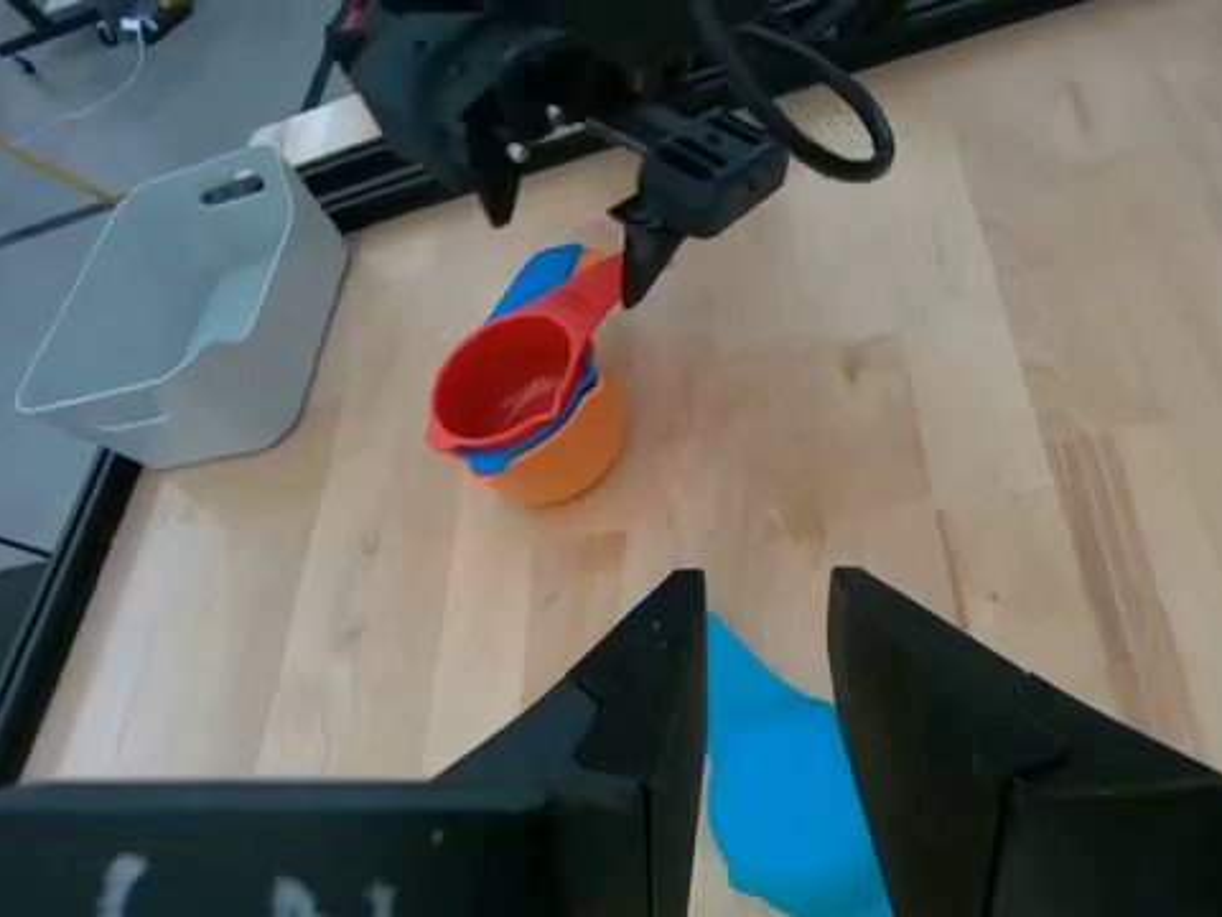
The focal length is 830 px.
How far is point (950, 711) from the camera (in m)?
0.066
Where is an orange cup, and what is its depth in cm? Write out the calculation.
Location: (561, 469)
Edges: (513, 498), (623, 403)
Apparent size = √((623 − 513)² + (498 − 403)²) = 145 px
Real size ≈ 6.9 cm
Depth = focal length × real size ÷ apparent size = 830 × 6.9 ÷ 145 = 39.5 cm
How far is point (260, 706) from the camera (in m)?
0.406
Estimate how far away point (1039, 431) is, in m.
0.341
